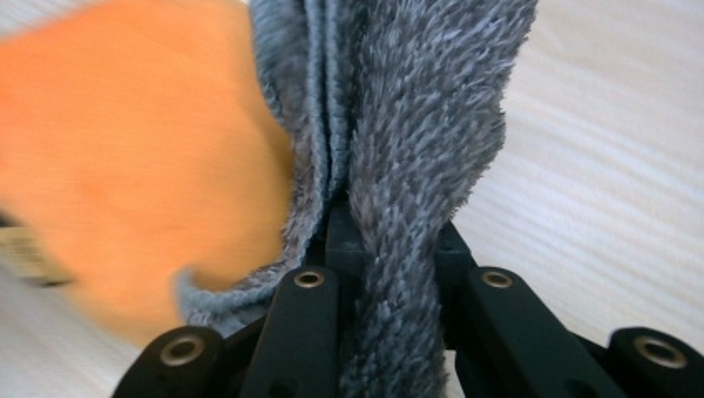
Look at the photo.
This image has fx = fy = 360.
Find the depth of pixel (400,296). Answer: 7.3 cm
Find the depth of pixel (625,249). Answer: 17.8 cm
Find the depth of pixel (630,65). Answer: 21.1 cm
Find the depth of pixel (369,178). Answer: 8.1 cm
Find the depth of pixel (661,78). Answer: 20.8 cm
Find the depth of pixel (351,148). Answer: 9.0 cm
